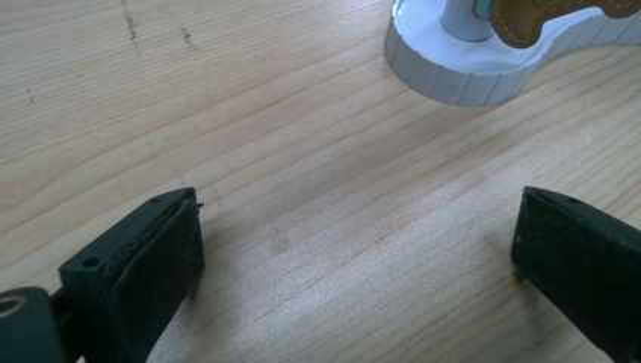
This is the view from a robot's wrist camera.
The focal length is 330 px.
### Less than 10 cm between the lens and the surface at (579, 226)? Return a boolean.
true

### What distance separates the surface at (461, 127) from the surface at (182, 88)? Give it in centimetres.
About 10.4 cm apart.

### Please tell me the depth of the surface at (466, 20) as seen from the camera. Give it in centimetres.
Its depth is about 11.2 cm.

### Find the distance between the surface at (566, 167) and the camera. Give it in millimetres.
That's 108 mm.

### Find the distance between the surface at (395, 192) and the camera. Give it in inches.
Its depth is about 4.1 in.

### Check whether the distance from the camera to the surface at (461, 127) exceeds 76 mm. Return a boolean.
true

